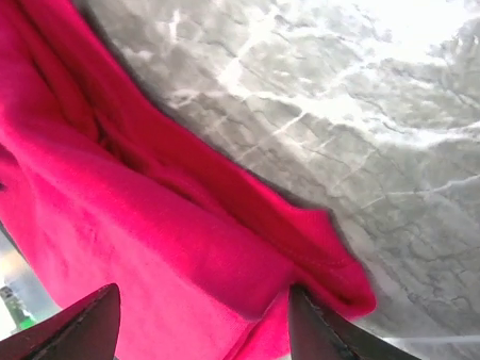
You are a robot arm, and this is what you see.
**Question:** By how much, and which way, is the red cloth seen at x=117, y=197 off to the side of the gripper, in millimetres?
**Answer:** 31 to the left

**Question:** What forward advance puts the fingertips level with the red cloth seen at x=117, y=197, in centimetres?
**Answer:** 3.0

